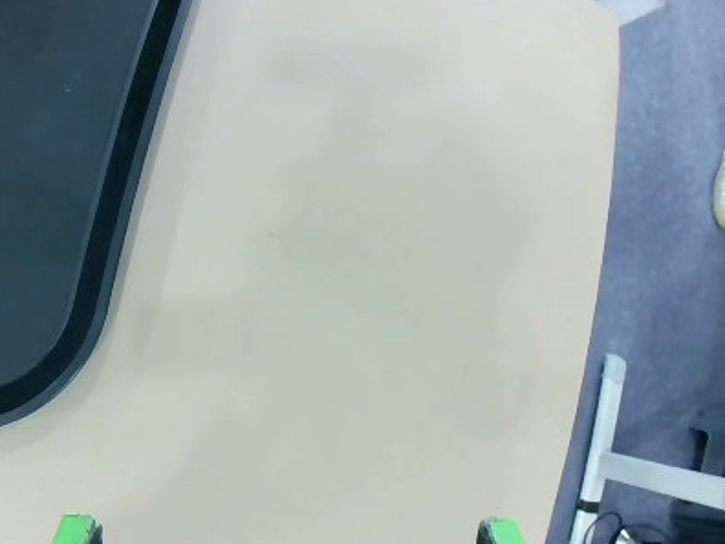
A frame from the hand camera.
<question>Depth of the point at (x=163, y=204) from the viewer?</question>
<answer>Around 10.7 in.</answer>
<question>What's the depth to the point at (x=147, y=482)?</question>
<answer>I'd say 10.2 in.</answer>
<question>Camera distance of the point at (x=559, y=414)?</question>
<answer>About 13.6 in.</answer>
